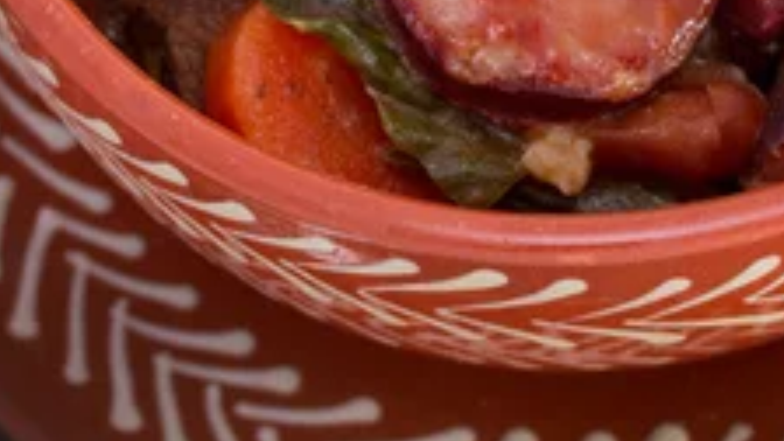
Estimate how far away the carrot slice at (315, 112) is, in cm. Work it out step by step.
Endpoints: (206, 64), (425, 190)
Actual size: about 2.6 cm
Size in pixels = sqrt((425 - 206)^2 + (190 - 64)^2) = 253 px
Focal length: about 5050 px
Depth = focal length * actual size / size in pixels = 5050 * 2.6 / 253 = 51.9 cm
